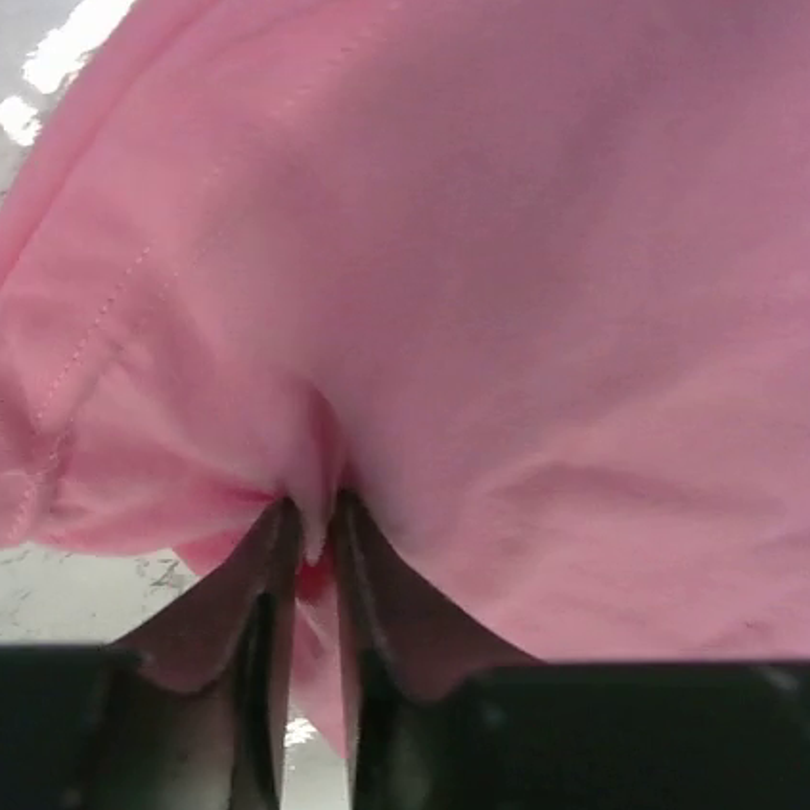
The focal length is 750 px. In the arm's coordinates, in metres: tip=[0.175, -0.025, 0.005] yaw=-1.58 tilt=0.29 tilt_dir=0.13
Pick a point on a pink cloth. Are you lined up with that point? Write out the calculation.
Pink cloth: pixel (533, 249)
Where the gripper would land: (312, 515)
Gap right in the image ≈ 0.035 m
Gap up in the image ≈ 0.056 m
Image right, in the arm's axes = (cos(yaw), sin(yaw)) = (cos(-1.58), sin(-1.58)) = (-0.009, -1.000)
Image up, in the arm's axes = (-sin(yaw), cos(yaw)) = (1.000, -0.009)
Move = gap right × image right + gap up × image up = 0.035 × (-0.009, -1.000) + 0.056 × (1.000, -0.009) = (0.056, -0.036) m
Target = tip + move = (0.175, -0.025) + (0.056, -0.036) = (0.231, -0.061) m
Distance to move = √(0.056² + (-0.036)²) = 0.067 m
Lined up (within 0.02 m)? 0.067 ≥ 0.02, so no
